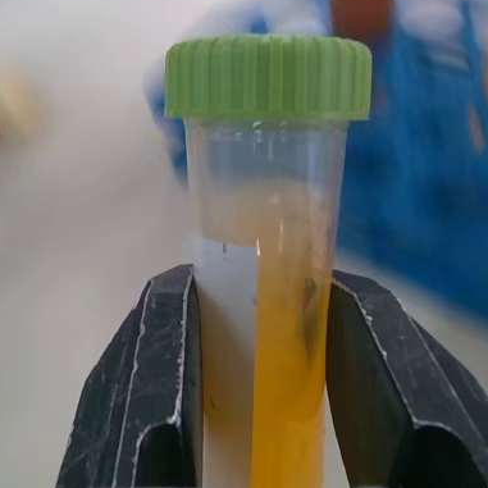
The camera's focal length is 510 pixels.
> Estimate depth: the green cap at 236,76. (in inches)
About 2.9 inches.
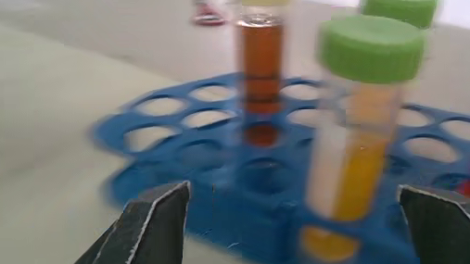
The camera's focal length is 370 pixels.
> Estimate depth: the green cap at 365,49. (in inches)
About 4.2 inches.
